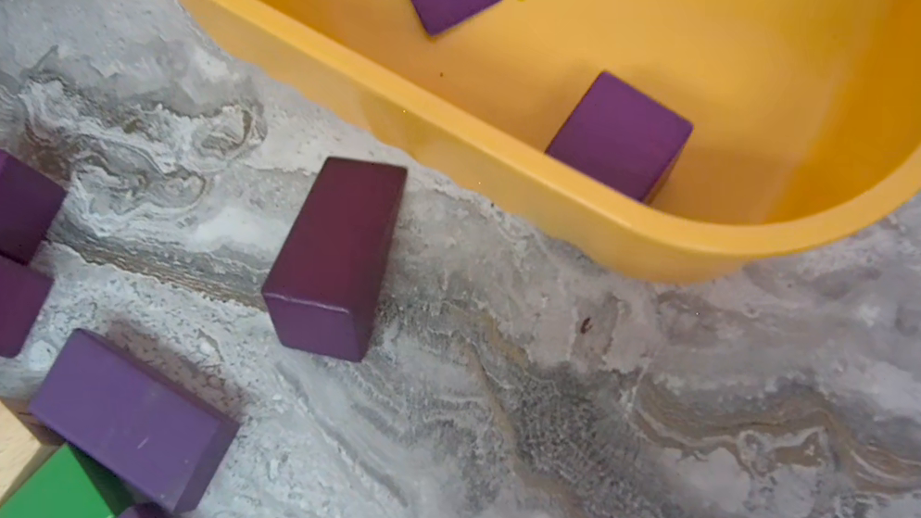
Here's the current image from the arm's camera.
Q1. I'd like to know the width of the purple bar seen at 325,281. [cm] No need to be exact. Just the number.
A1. 3

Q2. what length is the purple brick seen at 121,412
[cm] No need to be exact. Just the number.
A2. 6

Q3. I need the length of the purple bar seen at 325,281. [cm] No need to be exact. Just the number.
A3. 6

